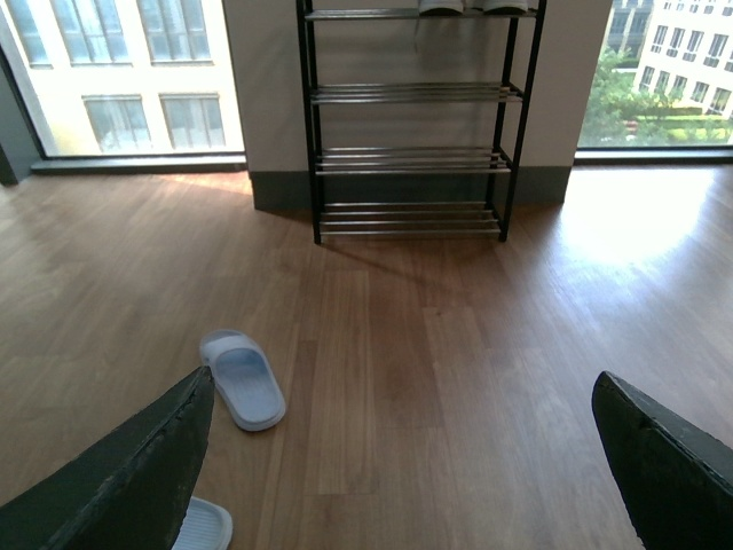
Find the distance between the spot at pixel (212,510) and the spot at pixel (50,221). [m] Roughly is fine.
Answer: 1.17 m
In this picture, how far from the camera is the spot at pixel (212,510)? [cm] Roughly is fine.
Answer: 57 cm
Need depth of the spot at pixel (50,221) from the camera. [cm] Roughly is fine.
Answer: 134 cm
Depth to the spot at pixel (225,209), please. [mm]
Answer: 1415 mm
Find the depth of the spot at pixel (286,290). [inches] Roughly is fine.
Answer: 40 in
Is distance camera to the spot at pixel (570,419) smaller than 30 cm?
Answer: no
